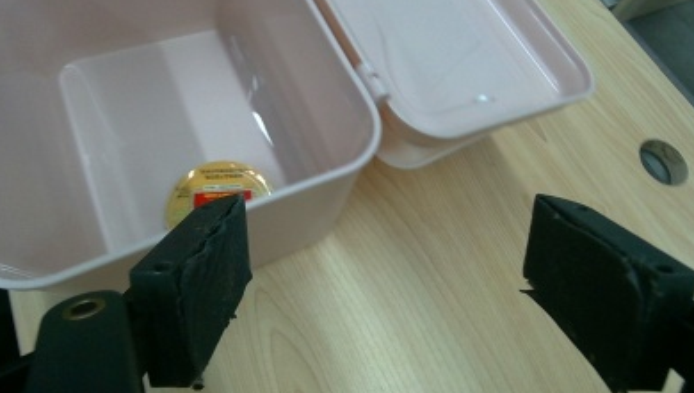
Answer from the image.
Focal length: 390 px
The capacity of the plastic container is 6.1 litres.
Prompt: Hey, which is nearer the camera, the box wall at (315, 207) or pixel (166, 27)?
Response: the box wall at (315, 207)

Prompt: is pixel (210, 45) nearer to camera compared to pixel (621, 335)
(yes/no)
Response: no

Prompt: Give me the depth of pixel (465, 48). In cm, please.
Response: 24.3 cm

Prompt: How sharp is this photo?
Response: Slightly soft and grainy

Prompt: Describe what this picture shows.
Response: A robot gripper with two black jaws is over a light wooden table, beside an open pale pink plastic bin holding a round gold item with a red label.

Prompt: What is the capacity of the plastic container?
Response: The container's capacity is 6.1 litres.

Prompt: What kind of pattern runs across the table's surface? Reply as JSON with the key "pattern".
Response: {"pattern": "wood grain"}

